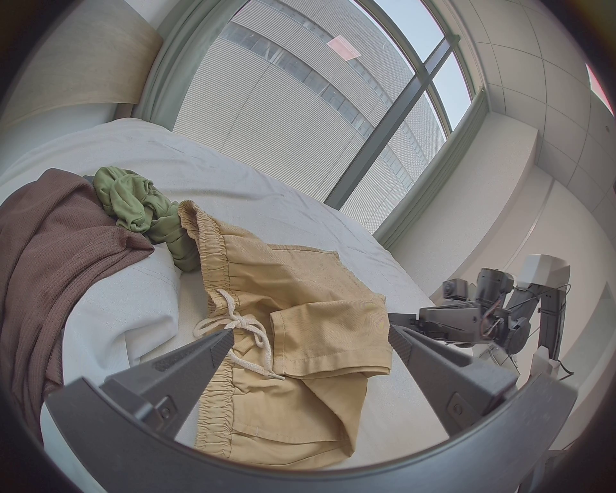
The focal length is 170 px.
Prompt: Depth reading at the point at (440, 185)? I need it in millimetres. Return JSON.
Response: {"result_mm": 1610}

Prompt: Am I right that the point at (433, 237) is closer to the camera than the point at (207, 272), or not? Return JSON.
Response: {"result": false}

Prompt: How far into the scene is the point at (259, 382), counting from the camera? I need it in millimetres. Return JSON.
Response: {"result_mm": 134}

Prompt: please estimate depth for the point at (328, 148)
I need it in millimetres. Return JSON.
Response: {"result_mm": 1228}

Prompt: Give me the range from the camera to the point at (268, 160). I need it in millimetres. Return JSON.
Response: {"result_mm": 1114}

